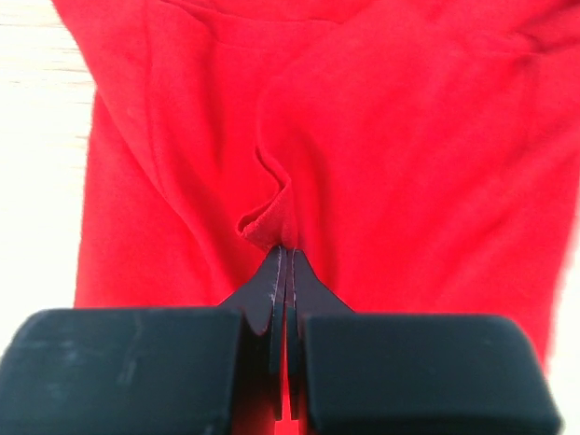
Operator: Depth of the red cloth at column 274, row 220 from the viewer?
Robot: 158 millimeters
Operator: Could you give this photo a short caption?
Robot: Gripper pinching a red cloth
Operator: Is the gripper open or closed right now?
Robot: It's closed, with its tips pressed together on a fold of fabric.
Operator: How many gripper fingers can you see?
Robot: There are two gripper fingers in view.
